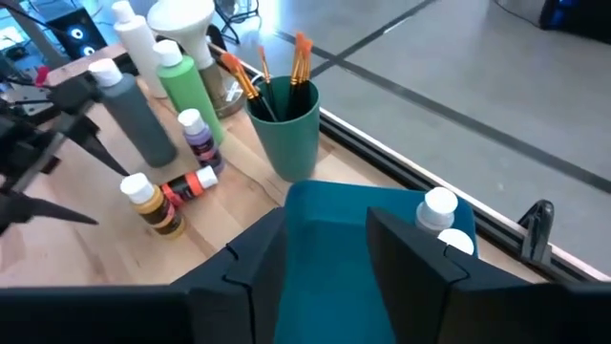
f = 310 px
Query: Along the hand's own axes, what displacement gets it to the green bottle @ column 186, row 80? Answer in inches.
Result: 6.3 inches to the left, 0.9 inches up, 12.2 inches forward
Query: Which way must you shift to be aligned with the teal cup: left or right?
Result: left
Query: Is the gripper currently to the right of the tall grey bottle @ column 135, row 106, so that it must move left? (yes/no)
Result: yes
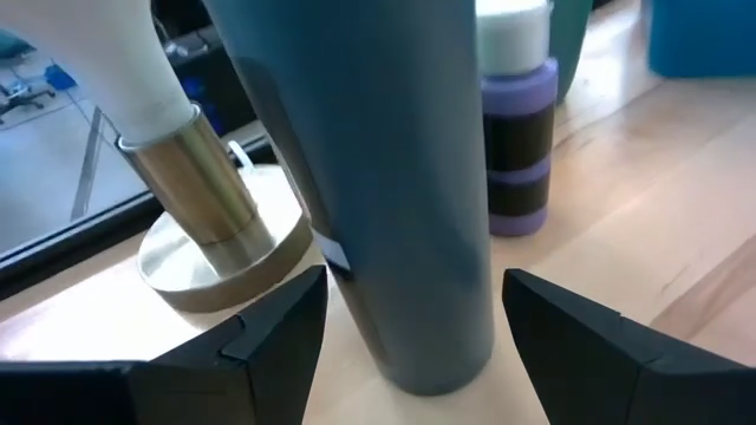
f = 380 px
Query: Along the hand's own axes, what displacement gets it to the grey bottle @ column 366, row 177? Answer in inches.
Result: 0.5 inches to the left, 1.4 inches up, 0.8 inches back
Query: Which way must you shift to be aligned with the small purple bottle @ column 516, row 142: left or right?
Result: right
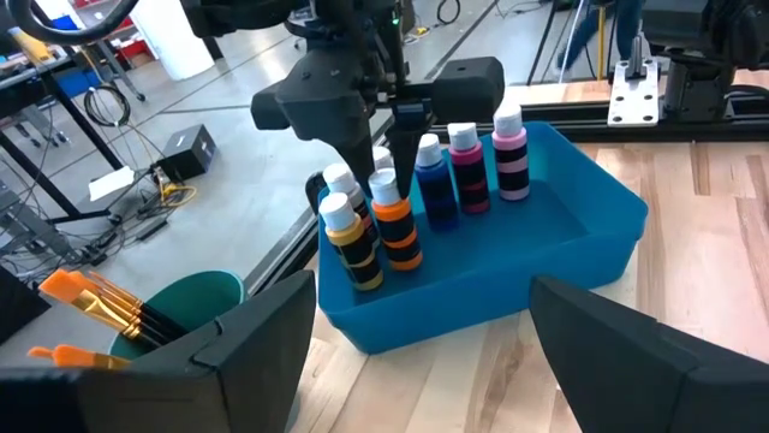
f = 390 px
Query: Which way must you shift to be aligned with the yellow bottle @ column 350, row 236: left or right?
Result: left
